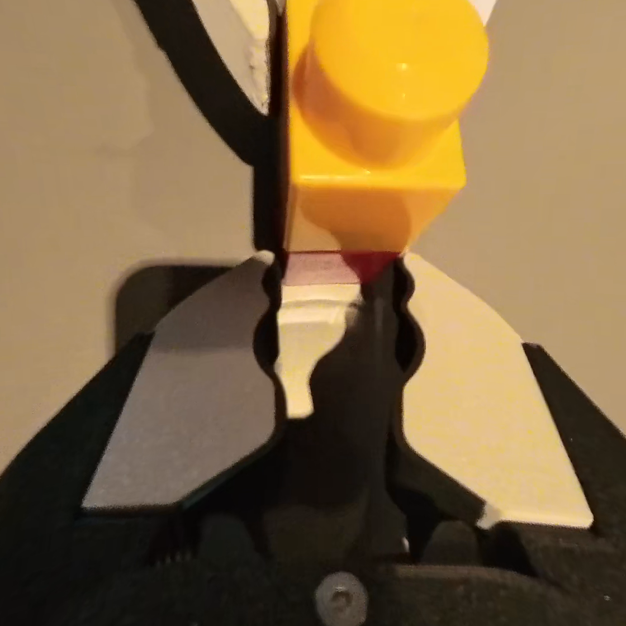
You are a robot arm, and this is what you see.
Would you say the spot at column 128, row 172 or the red block at column 323, row 268 is farther from the camera?

The spot at column 128, row 172 sits farther back.

Give the depth of the spot at column 226, row 336 relative to the camera.

9.2 centimetres, roughly.

Which is farther from the spot the photo was taken from, the spot at column 434, row 31 or the spot at column 122, row 114?

The spot at column 122, row 114 is further.

Is the spot at column 66, row 428 more distant from the camera than 4 centimetres? True or false?

true

Next, the distance between the red block at column 323, row 268 and the spot at column 518, row 488.

Estimated: 7.7 centimetres.

At what distance from the camera does the spot at column 30, row 563 appear?

Around 5.9 centimetres.

